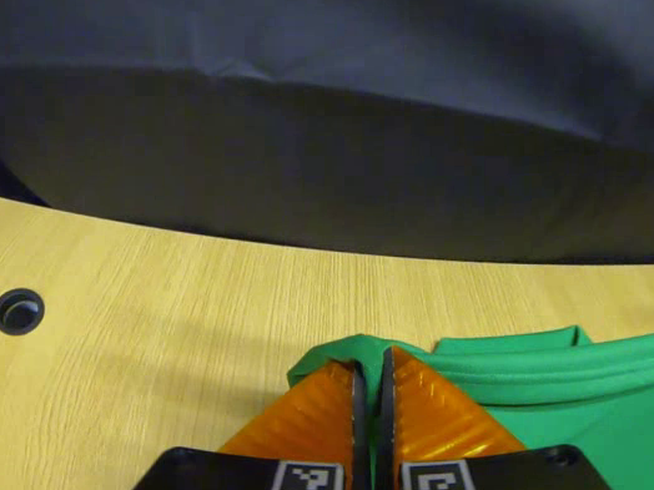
From the viewpoint of this photo, the green shirt @ <647, 409> is 22.2 cm away.
The real-world distance between the light wooden bench @ <147, 336> and the green shirt @ <647, 409> is approximately 40.0 cm.
The light wooden bench @ <147, 336> lies at roughly 27.8 cm from the camera.
Looking through the camera, the point at <174, 374> is about 25.7 cm away.
